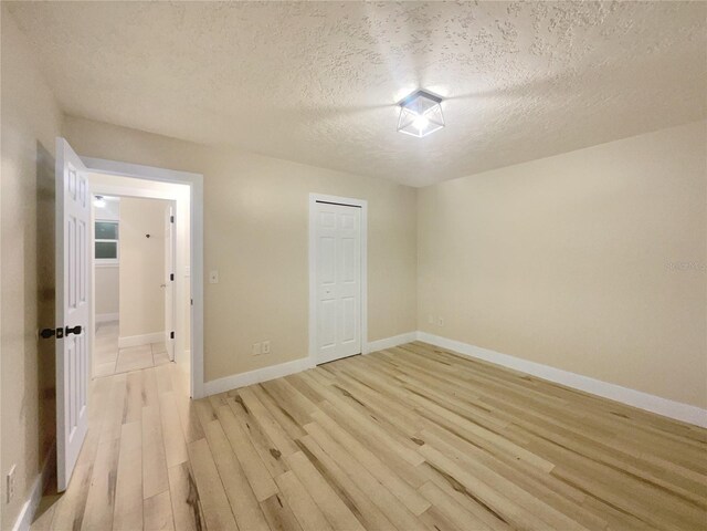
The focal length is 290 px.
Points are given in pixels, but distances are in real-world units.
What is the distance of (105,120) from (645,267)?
15.9 ft

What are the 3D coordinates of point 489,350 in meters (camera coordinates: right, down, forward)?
(1.80, 1.11, 3.77)

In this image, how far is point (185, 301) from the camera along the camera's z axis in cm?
374

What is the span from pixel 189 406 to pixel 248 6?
3.01 metres

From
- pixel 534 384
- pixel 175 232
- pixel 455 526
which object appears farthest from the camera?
pixel 175 232

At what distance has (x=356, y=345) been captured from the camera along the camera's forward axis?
13.2ft

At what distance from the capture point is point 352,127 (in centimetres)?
246

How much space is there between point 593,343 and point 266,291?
3486 mm

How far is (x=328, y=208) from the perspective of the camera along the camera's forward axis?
12.2 ft

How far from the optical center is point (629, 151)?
2684 mm

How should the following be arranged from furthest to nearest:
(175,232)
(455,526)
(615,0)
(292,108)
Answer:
(175,232), (292,108), (455,526), (615,0)

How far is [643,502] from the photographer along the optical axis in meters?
1.63

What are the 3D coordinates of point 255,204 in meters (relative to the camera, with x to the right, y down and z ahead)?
(-1.08, -0.67, 3.14)

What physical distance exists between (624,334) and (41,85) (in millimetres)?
4901

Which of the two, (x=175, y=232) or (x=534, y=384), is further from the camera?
(x=175, y=232)

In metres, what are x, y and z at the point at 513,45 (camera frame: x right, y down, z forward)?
(0.84, -1.15, 1.50)

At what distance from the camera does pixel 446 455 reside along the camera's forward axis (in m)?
2.00

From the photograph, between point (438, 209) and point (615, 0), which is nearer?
point (615, 0)

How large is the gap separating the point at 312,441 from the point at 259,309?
1528mm

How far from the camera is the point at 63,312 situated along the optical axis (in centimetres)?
167

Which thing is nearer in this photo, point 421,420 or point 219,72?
point 219,72

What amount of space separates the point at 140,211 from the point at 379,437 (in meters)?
4.80

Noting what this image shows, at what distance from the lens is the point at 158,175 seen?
2594 millimetres
